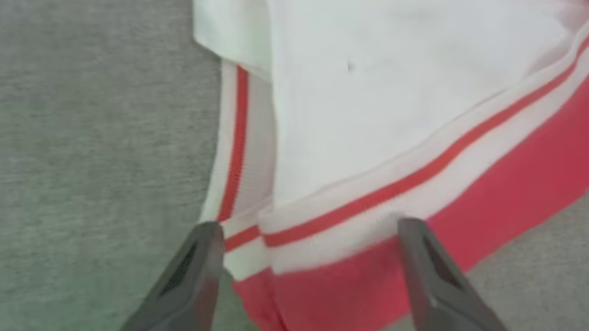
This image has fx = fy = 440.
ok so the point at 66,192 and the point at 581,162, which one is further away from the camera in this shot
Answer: the point at 581,162
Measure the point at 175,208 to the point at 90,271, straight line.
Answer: 2.5 centimetres
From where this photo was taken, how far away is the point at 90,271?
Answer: 11.1 centimetres
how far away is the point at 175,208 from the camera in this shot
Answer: 11.9 centimetres
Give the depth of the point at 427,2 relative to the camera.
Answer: 11.5 centimetres
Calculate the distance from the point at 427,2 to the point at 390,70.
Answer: 2.2 centimetres
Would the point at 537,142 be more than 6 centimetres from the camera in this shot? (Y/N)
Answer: Y
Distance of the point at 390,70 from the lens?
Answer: 11.4 centimetres
